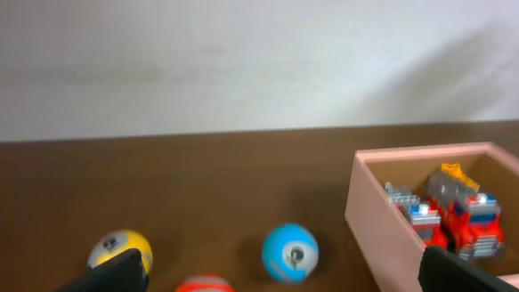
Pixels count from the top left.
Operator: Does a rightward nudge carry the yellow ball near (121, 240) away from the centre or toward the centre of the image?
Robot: toward the centre
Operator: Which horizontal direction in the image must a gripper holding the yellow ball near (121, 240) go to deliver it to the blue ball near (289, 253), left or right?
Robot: right
